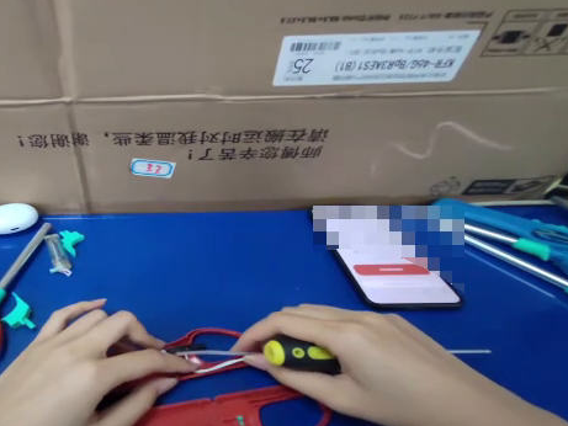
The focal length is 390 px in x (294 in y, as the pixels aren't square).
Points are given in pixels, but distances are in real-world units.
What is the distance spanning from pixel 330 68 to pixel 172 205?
0.737 feet

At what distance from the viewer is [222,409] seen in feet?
0.824

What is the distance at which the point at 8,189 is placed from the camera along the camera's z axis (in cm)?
34.9

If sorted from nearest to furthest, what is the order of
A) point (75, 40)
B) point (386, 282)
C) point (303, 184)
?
point (75, 40) → point (386, 282) → point (303, 184)

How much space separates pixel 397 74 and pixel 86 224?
0.335 metres

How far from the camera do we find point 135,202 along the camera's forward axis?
1.343 ft

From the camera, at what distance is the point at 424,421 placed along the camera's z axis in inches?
9.06

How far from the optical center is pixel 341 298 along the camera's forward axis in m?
0.367

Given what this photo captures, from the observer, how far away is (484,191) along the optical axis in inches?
21.45

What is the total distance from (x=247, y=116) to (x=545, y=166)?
344mm

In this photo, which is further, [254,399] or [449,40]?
[449,40]

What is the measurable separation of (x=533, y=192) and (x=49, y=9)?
560 millimetres

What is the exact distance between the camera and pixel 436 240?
426 mm

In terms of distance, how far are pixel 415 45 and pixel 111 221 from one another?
33.4cm

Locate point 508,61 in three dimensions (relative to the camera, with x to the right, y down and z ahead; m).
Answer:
(0.163, -0.159, 0.389)

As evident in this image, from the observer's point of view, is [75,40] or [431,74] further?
[431,74]

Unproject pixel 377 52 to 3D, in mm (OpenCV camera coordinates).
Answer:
(65, -164, 343)

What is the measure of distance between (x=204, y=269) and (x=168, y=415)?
0.158 metres

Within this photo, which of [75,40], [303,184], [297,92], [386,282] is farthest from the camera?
[303,184]

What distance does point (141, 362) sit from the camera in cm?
21.8

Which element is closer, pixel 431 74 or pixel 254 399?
pixel 254 399

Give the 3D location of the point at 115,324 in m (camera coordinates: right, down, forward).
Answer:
(-0.102, 0.093, 0.231)

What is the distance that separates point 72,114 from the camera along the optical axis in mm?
304
